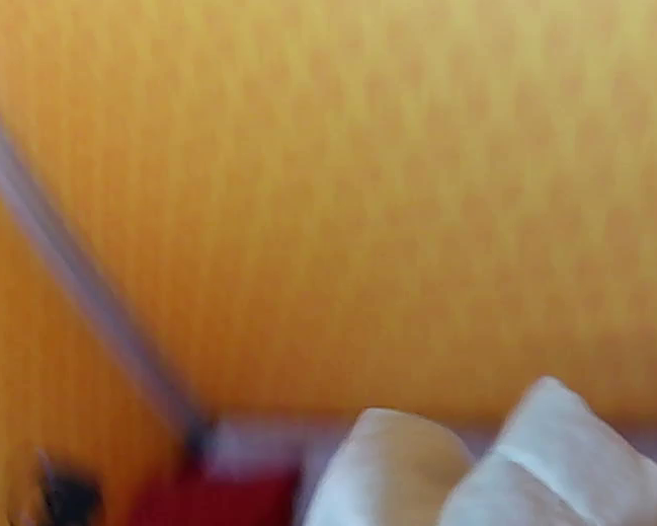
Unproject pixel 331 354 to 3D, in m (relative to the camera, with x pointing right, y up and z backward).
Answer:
(0.004, -0.098, -0.727)

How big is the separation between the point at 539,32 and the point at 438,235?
8.00 inches

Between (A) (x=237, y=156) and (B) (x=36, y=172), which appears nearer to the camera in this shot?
(A) (x=237, y=156)

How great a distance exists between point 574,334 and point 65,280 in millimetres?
592

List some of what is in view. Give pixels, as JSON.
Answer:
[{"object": "shorts", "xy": [523, 510]}]

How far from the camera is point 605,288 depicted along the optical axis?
51.9 cm

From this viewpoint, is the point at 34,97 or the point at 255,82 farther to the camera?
the point at 34,97

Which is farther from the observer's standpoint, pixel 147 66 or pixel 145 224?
pixel 145 224

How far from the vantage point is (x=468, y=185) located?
52.6 centimetres

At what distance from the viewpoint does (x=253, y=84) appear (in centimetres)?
55.7

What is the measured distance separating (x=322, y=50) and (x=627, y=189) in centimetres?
25.1

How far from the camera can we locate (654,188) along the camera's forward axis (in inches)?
17.66

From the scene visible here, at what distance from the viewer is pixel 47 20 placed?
611 mm

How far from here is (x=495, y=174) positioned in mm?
508

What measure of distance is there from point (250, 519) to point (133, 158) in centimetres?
41.2

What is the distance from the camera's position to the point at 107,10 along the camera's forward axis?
22.55 inches

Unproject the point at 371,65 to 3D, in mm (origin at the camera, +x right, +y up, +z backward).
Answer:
(31, 150, -499)

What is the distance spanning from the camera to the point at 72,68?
637 mm
